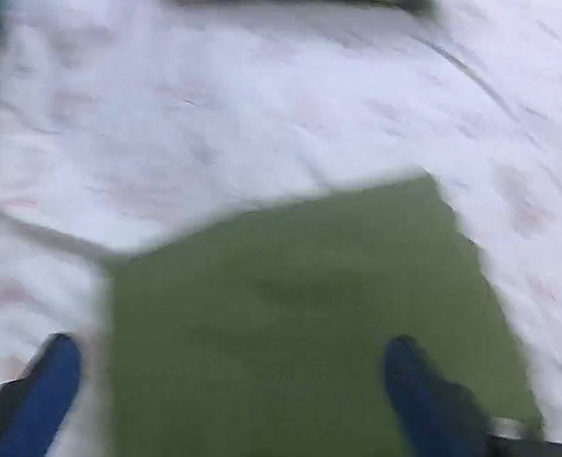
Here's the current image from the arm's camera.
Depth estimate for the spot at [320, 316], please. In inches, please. It's 9.4 inches away.
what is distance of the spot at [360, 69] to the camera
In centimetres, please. Close to 40.4 centimetres.
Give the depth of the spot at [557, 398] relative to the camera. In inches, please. It's roughly 10.7 inches from the lens.
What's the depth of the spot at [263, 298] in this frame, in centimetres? Estimated at 24.2 centimetres.
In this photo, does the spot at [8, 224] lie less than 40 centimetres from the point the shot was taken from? Yes.
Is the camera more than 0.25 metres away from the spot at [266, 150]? Yes.
